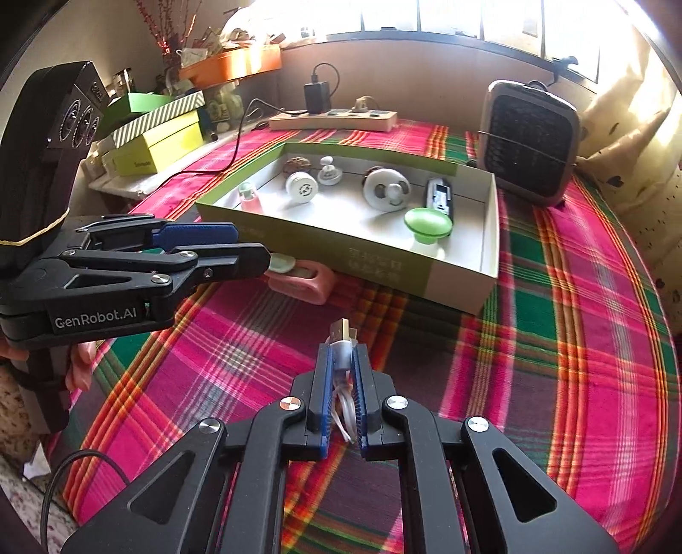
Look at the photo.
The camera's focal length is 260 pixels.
> So how far is the spot at [487, 96] from the spot at [234, 169]? Answer in millimeters.
About 339 millimeters
> how far is the spot at [321, 220] from the spot at [268, 288] in real life
Answer in millimeters.
About 80 millimeters
> Determine whether the spot at [430, 193] or the spot at [234, 169] is closer to the camera.
The spot at [430, 193]
> Where along the depth axis is the spot at [463, 486], counting from the camera? Answer in millimeters.
About 51 millimeters
> What depth does the camera see the spot at [388, 112] at? Answer in millimeters.
About 409 millimeters
